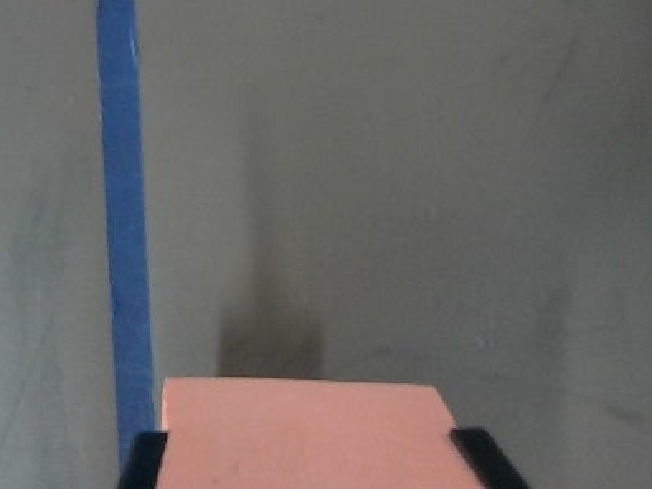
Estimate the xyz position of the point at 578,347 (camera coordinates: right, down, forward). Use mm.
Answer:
(67, 27, 213)

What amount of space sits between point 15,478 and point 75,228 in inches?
2.68

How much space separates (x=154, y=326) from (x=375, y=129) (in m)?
0.077

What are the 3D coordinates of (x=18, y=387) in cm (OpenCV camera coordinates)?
(-8.0, 3.7, 19.6)

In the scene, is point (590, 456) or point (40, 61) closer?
point (40, 61)

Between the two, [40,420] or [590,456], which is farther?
[590,456]

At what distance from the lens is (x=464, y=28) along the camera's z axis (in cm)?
19.8

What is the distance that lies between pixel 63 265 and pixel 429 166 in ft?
0.323

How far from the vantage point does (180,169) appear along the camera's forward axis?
7.63 inches

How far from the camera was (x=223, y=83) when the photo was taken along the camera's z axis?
7.57 inches

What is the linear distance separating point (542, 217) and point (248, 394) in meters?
0.092

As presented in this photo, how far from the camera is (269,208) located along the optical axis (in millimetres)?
198

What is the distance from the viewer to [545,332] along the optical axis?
8.34 inches

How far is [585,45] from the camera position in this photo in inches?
7.98

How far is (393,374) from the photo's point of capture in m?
0.209

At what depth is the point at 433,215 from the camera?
20.4 centimetres

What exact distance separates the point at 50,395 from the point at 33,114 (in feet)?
0.240

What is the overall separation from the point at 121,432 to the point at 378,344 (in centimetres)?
7.2

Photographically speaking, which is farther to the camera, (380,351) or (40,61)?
(380,351)

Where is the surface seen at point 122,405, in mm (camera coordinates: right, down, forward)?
(-53, 42, 200)

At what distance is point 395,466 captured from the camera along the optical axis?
0.479 feet
